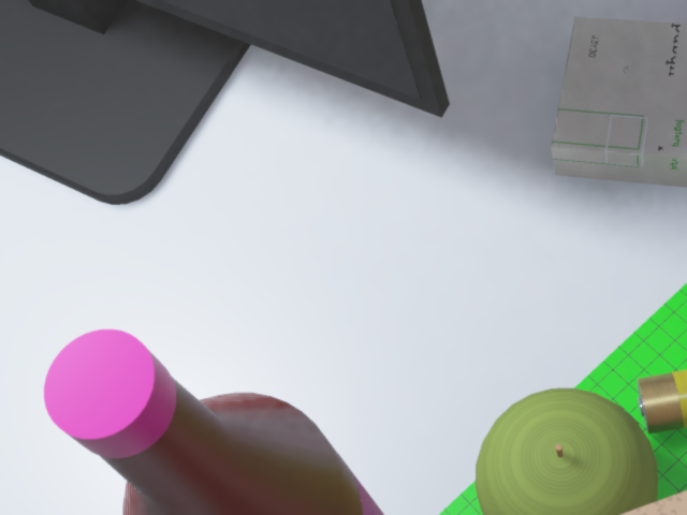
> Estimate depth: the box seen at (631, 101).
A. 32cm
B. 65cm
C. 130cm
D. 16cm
B
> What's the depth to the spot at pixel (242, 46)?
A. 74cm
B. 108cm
A
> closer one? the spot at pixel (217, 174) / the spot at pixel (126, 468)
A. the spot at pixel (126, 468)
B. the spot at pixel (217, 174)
A
